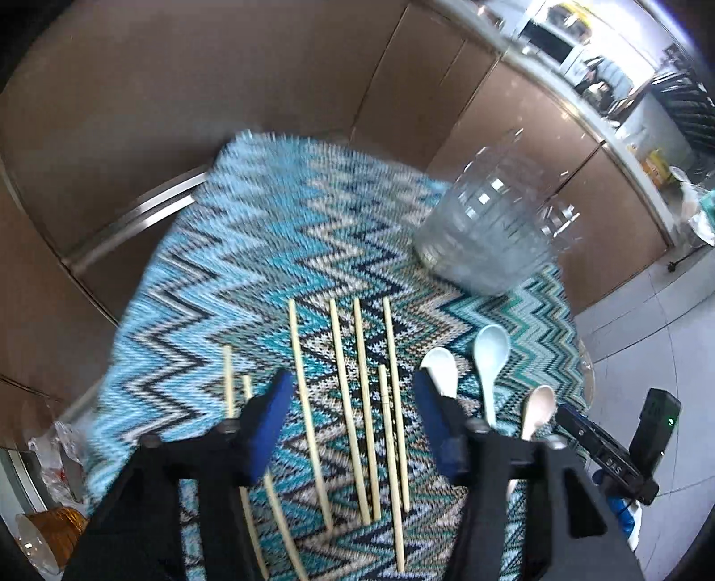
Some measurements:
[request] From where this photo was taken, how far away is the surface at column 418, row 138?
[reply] ~74.9 cm
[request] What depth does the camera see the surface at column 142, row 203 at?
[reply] ~26.7 cm
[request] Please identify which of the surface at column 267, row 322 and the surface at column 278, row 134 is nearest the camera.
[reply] the surface at column 267, row 322
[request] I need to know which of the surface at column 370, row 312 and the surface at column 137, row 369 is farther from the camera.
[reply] the surface at column 370, row 312
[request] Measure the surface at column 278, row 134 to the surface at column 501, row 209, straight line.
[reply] ~35.1 cm
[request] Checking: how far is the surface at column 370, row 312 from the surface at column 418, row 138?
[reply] ~74.8 cm
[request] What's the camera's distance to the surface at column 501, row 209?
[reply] ~22.0 cm
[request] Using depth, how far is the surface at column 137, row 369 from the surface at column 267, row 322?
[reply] ~12.1 cm
